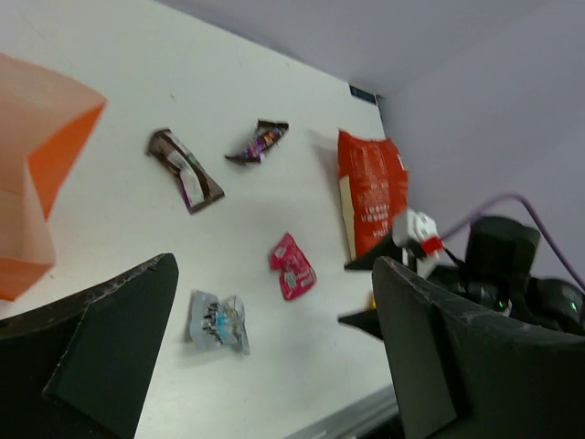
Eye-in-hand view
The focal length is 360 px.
Query: Locate the red-orange crisp packet and estimate the distance from the camera (cm).
Result: (371, 192), 69.1 cm
Query: How much distance separates the camera from the spot at pixel (138, 100)? In cm, please.
Result: 51.3 cm
Query: Please report the distance between the lens and the silver-blue wrapper at pixel (219, 321). In cm, please.
Result: 49.3 cm
Query: Can you see the pink wrapper?
Result: yes
